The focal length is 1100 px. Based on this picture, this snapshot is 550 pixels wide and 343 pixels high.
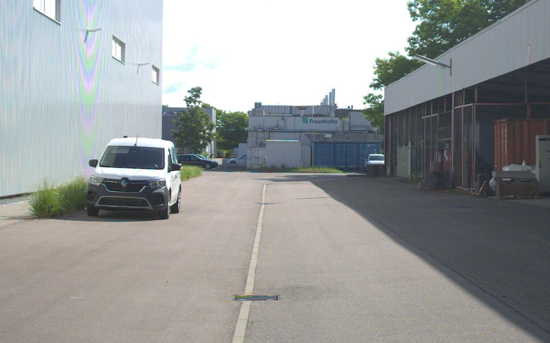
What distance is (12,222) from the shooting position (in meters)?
21.6

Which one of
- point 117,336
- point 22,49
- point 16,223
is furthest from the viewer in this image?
point 22,49

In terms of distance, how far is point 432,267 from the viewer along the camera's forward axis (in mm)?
14510

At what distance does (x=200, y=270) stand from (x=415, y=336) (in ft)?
19.0

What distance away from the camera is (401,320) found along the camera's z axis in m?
10.1

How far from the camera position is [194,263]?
15497 millimetres

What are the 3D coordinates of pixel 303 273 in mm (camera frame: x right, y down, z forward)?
(376, 1330, 14482)

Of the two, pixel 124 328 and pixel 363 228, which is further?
pixel 363 228

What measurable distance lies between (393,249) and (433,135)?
124 feet

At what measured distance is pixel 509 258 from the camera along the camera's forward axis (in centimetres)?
1541

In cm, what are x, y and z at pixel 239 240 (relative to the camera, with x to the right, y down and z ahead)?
(-64, 122, 1958)

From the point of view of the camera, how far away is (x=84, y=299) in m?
11.5

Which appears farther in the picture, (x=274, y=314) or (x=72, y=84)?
(x=72, y=84)

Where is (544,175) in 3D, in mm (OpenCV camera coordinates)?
(8178, 133, 33401)

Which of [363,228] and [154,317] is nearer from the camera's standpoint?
[154,317]

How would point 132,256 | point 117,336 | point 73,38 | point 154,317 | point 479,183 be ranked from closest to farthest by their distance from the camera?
point 117,336 → point 154,317 → point 132,256 → point 73,38 → point 479,183

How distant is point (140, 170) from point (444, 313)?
14.5 meters

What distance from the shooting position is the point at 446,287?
40.3 feet

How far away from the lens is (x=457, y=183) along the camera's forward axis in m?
43.4

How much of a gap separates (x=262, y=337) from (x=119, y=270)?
17.0 feet

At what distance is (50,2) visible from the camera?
34.2 m

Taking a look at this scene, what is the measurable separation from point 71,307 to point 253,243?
8356 millimetres

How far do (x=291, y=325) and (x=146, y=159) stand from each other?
54.2 feet
